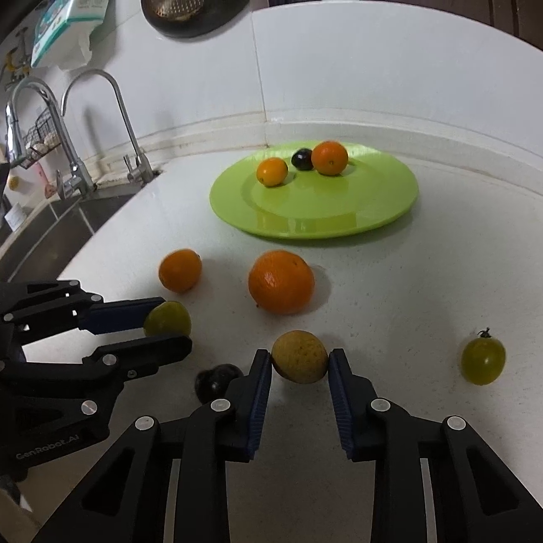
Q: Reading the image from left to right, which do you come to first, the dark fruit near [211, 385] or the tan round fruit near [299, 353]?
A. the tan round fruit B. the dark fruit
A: B.
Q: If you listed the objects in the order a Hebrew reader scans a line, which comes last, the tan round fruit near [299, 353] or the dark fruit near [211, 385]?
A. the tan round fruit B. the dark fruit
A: B.
